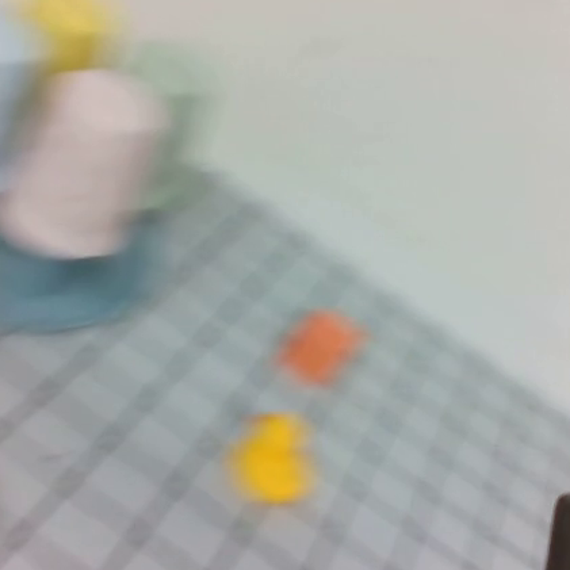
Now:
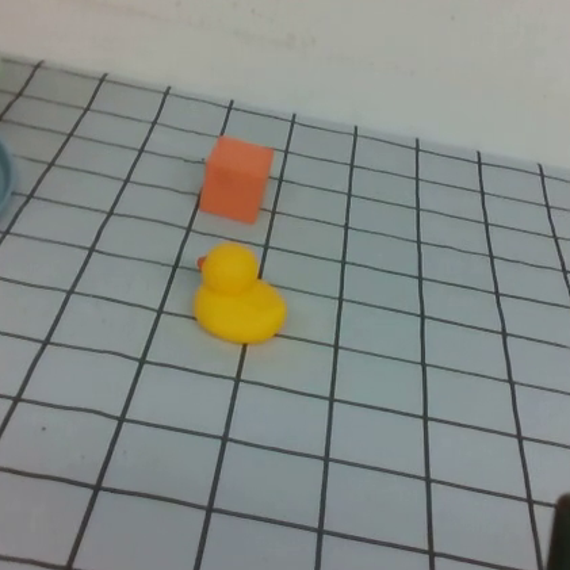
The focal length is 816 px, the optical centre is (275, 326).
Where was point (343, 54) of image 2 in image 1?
[448, 274]
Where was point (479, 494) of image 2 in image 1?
out of view
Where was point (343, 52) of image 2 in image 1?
[449, 272]
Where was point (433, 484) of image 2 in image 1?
out of view
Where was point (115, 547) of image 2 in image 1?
out of view
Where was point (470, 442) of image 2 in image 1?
out of view
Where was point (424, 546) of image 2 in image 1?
out of view
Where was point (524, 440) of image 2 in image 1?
out of view
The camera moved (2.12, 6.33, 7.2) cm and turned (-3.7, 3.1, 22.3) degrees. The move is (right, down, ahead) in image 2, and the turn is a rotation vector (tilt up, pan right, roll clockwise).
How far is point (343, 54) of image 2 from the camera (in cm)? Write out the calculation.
In image 1: (448, 274)
Lens distortion: small
Corrected for the turn = (448, 274) rotated by (3.7, -3.1, -22.3) degrees = (362, 169)
Disparity in y = 169 - 54 = 115 px
Pixels from centre = 169 - 326 = -157 px
Depth = (focal length * move down - pixels from centre * move ahead) / disparity = (816 * 6.33 - (-157) * 7.2) / 115 = (5165.28 - (-1130.4)) / 115 = 6295.68 / 115 = 54.7 cm
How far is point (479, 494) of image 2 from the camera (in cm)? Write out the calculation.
In image 1: out of view, so can't triangulate
Depth by eye: about 35.7 cm
